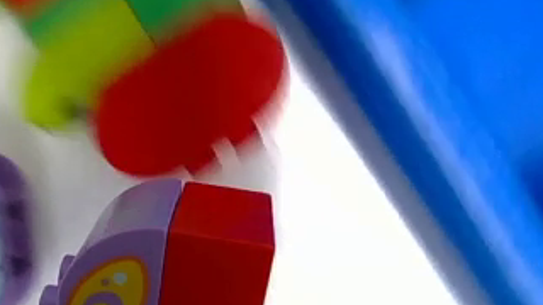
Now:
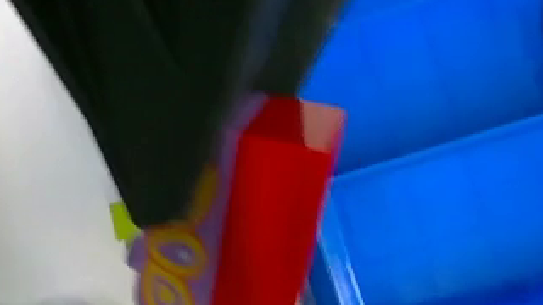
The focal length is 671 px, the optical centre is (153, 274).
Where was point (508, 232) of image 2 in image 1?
out of view
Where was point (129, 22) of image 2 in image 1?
moved
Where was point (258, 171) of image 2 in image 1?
moved
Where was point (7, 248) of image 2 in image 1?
out of view
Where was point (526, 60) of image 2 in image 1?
out of view
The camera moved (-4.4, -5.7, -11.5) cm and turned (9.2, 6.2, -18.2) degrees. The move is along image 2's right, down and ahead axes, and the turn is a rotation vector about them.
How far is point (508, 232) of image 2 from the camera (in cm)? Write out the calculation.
In image 1: out of view, so can't triangulate
Depth ≈ 33.9 cm
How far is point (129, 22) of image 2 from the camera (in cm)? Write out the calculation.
In image 1: it moved, so can't triangulate
Depth ≈ 12.2 cm
